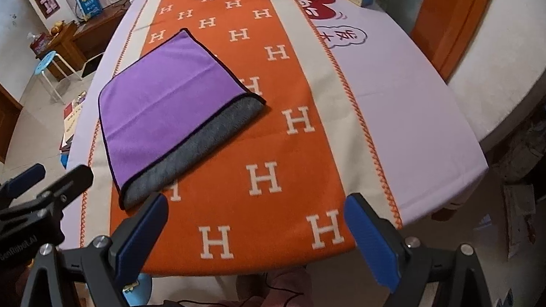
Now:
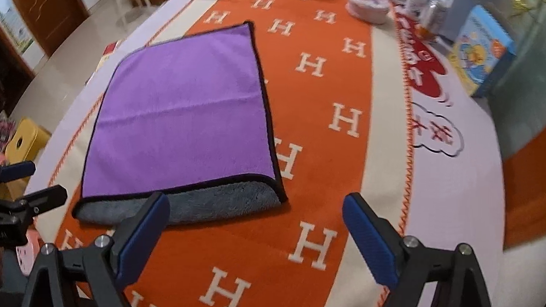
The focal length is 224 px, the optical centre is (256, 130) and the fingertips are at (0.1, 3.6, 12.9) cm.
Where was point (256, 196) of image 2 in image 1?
[247, 107]
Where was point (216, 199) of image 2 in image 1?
[223, 121]
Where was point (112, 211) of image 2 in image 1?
[153, 177]
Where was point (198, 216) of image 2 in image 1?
[218, 137]
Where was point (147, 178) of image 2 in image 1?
[167, 142]
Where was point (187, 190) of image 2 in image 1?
[202, 127]
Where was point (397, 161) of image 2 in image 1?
[322, 59]
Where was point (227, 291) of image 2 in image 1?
[264, 176]
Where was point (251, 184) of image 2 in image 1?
[240, 101]
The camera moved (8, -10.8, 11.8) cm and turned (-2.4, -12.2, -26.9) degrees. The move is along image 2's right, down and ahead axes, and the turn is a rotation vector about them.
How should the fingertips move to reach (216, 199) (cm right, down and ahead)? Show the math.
In image 1: (223, 121)
Lens distortion: small
Corrected for the turn = (223, 121) rotated by (2.4, 12.2, 26.9) degrees = (279, 109)
Disparity in y = 109 - 199 = -90 px
Pixels from centre = 109 - 130 = -21 px
Depth = (focal length * move down - pixels from centre * move ahead) / disparity = (224 * (-10.8) - (-21) * 11.8) / (-90) = (-2419.2 - (-247.8)) / (-90) = -2171.4 / (-90) = 24.1 cm
Right of the camera ≈ -4.5 cm
Down from the camera ≈ 7.7 cm
From the fingertips = (right, down, depth) - fingertips = (-4.5, 7.7, 24.1) - (0.1, 3.6, 12.9) = (-4.6, 4.1, 11.2) cm
Between the fingers? no
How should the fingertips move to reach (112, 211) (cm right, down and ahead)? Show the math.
In image 1: (153, 177)
Lens distortion: too large to triangulate
Depth ≈ 22.6 cm
Right of the camera ≈ -18.2 cm
Down from the camera ≈ 10.2 cm
From the fingertips = (right, down, depth) - fingertips = (-18.2, 10.2, 22.6) - (0.1, 3.6, 12.9) = (-18.3, 6.6, 9.7) cm
Between the fingers? no
